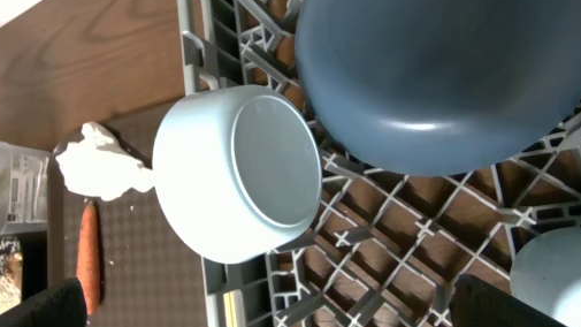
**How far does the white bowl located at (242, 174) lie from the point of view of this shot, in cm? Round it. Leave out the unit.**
19

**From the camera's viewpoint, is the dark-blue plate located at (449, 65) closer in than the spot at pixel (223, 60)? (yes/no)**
yes

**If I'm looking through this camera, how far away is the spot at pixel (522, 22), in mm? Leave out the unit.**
212

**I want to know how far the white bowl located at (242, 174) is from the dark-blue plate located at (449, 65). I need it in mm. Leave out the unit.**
137

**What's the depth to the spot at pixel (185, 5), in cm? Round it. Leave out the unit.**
33

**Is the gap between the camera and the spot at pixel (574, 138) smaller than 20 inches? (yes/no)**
yes

